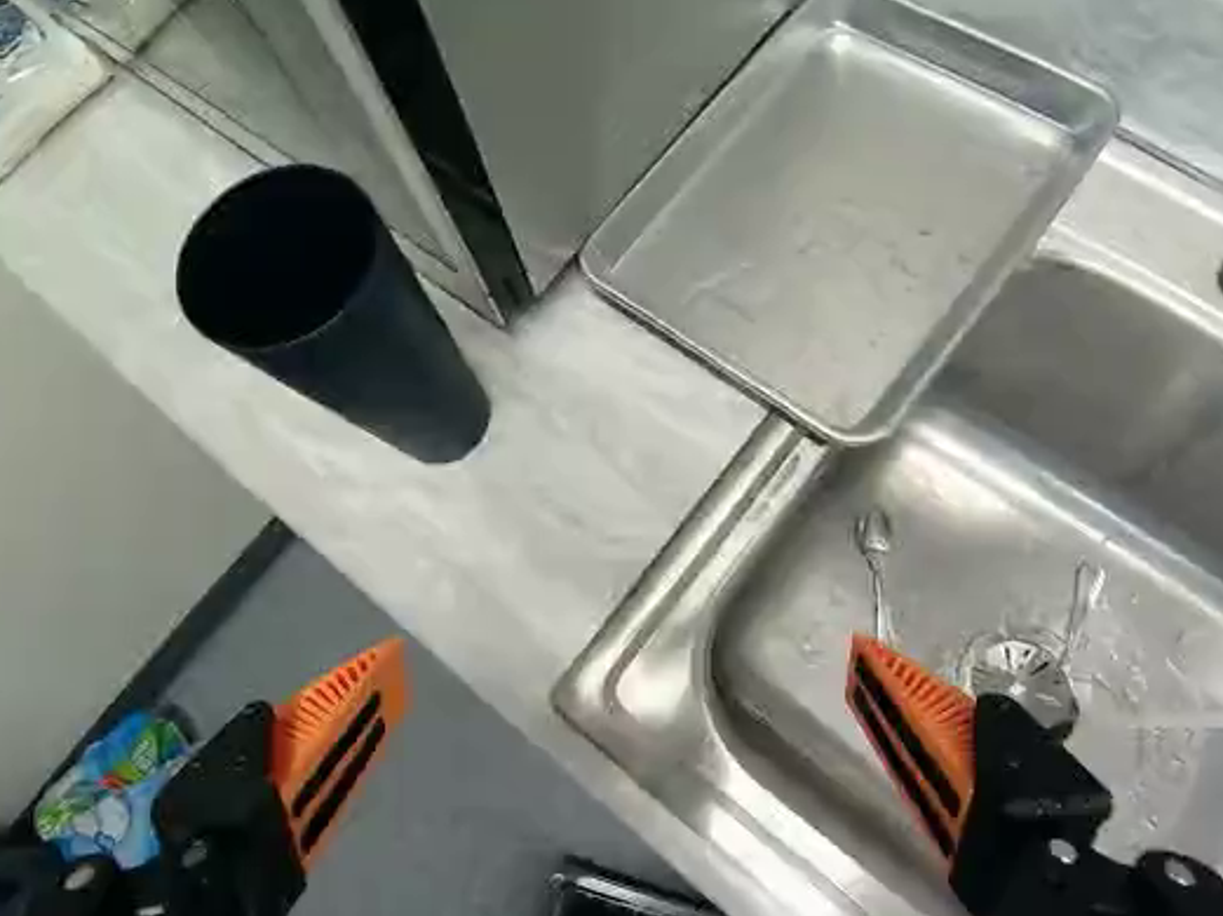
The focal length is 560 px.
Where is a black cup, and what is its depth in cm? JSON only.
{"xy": [296, 280], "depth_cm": 27.5}
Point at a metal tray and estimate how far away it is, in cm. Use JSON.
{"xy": [832, 221], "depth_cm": 39.4}
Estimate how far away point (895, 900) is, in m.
0.30
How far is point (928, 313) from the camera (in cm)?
36.5
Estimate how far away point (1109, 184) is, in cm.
38.7
